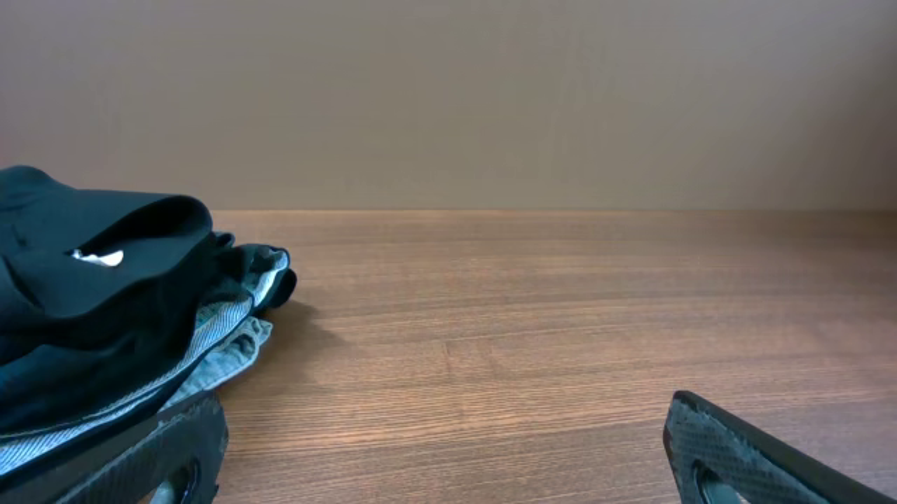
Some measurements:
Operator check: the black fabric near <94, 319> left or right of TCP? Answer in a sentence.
Relative to the end effector, the black fabric near <94, 319> falls on the left.
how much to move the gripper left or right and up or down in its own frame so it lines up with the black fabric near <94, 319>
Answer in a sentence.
The in-plane displacement from the gripper axis to the black fabric near <94, 319> amounts to 16.8 cm to the left and 5.0 cm down.
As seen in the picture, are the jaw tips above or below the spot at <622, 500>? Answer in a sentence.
The jaw tips appear above the spot at <622, 500> in the picture.
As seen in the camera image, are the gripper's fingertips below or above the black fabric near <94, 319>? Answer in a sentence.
In the camera image, the gripper's fingertips are below the black fabric near <94, 319>.
